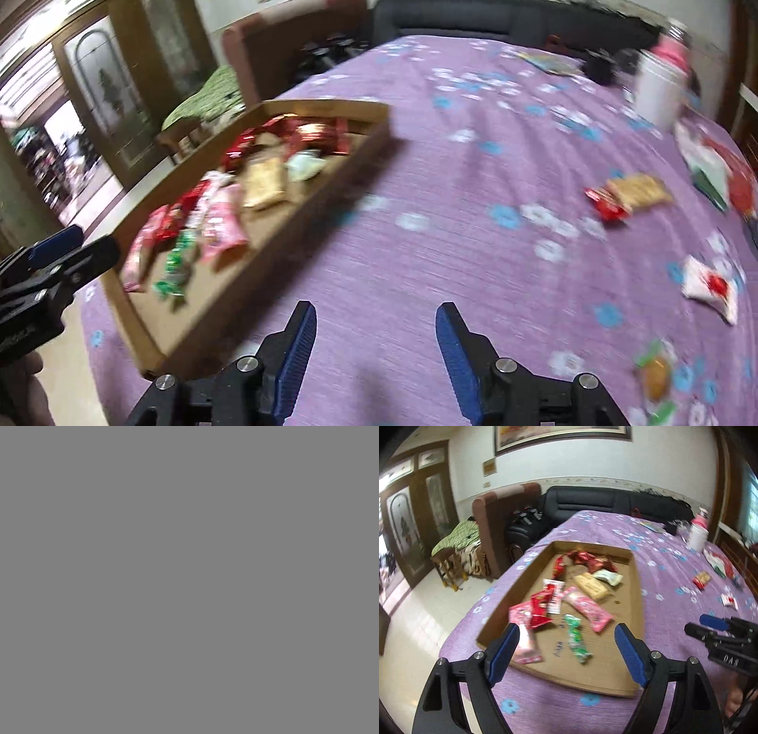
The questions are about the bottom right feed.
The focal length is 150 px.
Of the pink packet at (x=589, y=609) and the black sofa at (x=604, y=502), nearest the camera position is the pink packet.
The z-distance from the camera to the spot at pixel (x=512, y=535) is 49.5 in.
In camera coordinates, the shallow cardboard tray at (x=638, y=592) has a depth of 8.9 in.
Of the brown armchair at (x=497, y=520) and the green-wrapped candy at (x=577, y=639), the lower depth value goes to the green-wrapped candy.
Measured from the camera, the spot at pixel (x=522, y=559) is 14.2 in away.
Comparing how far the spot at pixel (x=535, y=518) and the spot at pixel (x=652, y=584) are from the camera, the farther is the spot at pixel (x=535, y=518).
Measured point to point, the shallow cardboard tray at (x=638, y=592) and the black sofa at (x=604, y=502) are 57.3 in apart.
